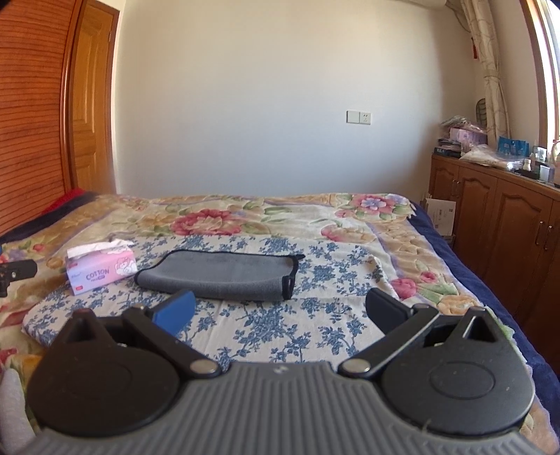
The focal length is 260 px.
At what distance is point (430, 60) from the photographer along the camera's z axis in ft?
4.55

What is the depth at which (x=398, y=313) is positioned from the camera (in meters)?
0.10

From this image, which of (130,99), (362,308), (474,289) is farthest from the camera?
(130,99)

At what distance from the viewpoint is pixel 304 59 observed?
150.6 cm

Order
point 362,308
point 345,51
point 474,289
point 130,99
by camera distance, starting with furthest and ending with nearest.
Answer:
1. point 130,99
2. point 345,51
3. point 474,289
4. point 362,308

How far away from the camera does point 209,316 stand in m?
0.38

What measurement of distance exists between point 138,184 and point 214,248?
1.69 metres

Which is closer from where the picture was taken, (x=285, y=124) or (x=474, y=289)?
(x=474, y=289)

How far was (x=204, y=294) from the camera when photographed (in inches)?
16.62

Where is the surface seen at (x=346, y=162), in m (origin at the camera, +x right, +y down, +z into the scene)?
(0.456, -0.466, 1.745)

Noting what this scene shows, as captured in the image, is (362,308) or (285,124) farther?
(285,124)

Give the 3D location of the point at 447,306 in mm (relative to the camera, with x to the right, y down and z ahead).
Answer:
(335, 154, 428)

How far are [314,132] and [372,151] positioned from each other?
1.430 ft

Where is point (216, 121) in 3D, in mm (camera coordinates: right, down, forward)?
(-466, -770, 1704)

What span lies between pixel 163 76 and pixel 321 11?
1.27 m

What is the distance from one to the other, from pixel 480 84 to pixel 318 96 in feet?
4.33

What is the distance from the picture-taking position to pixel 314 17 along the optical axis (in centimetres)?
137.6

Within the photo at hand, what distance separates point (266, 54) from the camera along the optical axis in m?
1.51

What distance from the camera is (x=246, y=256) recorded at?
576 mm

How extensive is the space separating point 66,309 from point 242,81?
5.662ft

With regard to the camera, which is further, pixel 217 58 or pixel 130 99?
pixel 130 99

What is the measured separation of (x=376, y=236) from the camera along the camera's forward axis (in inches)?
29.60

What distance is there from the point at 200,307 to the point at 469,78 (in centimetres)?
229.8
